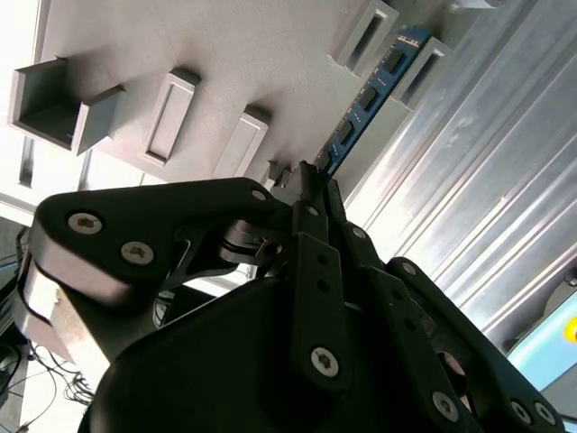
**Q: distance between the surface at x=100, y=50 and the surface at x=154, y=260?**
7.1 inches.

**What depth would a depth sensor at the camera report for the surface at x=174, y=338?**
2.5 inches.

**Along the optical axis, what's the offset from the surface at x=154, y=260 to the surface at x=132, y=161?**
6.4 inches.

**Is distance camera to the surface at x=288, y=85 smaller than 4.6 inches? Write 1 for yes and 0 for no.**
0

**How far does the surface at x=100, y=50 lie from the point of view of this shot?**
8.0 inches.

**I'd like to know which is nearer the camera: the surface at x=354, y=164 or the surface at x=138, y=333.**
The surface at x=138, y=333.

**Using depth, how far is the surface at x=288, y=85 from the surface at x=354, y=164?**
2.7 inches.

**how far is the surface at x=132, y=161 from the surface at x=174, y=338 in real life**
8.0 inches.

